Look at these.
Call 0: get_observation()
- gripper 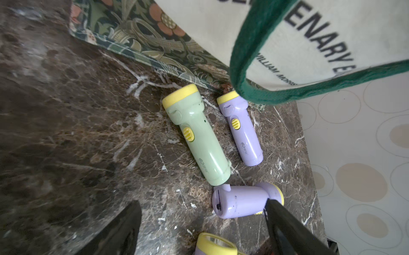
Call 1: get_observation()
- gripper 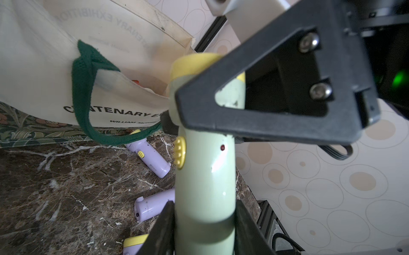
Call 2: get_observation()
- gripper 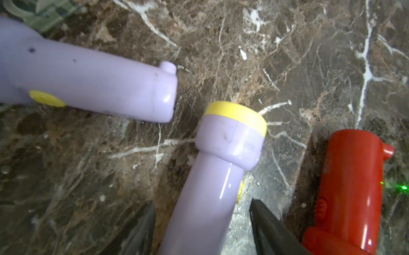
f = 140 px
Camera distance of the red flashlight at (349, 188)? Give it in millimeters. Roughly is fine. 112 millimetres
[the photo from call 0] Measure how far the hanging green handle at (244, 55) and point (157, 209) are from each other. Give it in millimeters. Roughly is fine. 158 millimetres
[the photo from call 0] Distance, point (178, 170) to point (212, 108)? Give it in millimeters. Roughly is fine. 110 millimetres
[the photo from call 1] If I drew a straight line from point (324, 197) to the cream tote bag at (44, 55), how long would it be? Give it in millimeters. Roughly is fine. 758 millimetres
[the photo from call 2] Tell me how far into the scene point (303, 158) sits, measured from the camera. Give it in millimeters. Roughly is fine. 141 millimetres
